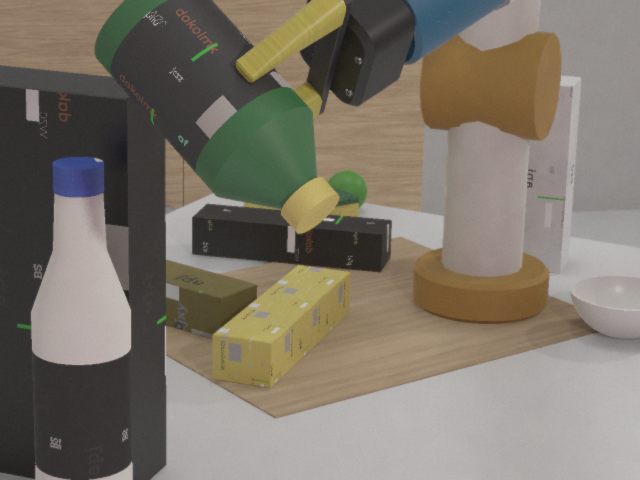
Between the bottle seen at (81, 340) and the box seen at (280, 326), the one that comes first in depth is the bottle.
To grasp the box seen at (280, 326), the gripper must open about 0.059 metres.
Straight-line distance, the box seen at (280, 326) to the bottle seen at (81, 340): 0.317 metres.
